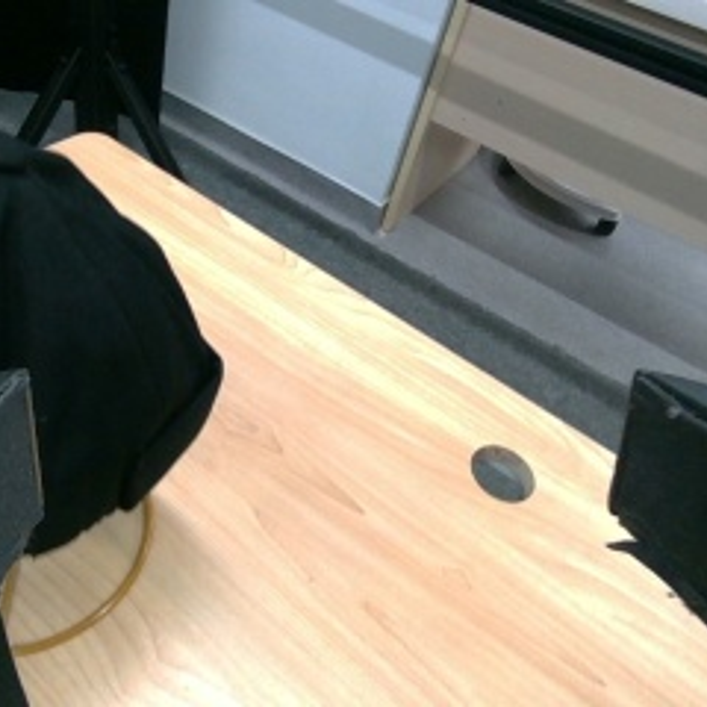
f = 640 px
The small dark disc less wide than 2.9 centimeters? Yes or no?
No.
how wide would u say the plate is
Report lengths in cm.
I can't spot any plate.
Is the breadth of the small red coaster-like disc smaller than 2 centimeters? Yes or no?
No small red coaster-like disc in view, so I can't say.
